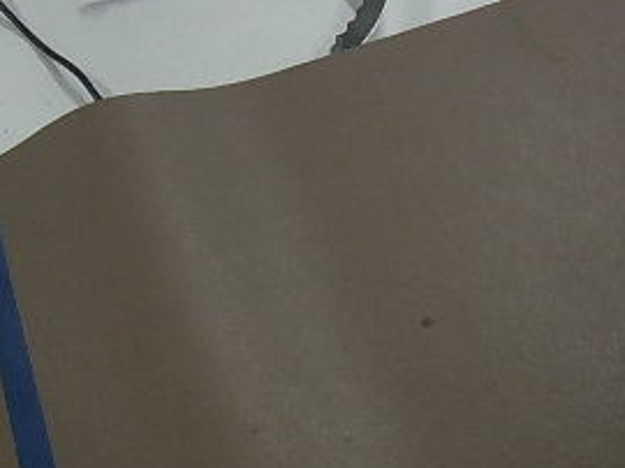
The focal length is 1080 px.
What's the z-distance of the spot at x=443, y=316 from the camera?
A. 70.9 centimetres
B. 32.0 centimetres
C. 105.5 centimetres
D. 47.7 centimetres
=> B. 32.0 centimetres
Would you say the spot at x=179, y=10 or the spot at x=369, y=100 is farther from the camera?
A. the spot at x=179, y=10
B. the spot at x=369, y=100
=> A. the spot at x=179, y=10
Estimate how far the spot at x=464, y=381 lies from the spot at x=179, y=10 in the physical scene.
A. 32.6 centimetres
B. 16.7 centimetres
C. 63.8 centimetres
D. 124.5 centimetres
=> A. 32.6 centimetres
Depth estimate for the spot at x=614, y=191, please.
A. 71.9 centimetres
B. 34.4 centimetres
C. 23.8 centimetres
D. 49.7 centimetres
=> B. 34.4 centimetres
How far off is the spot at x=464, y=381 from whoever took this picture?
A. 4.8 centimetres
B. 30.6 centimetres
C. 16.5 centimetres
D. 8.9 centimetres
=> B. 30.6 centimetres
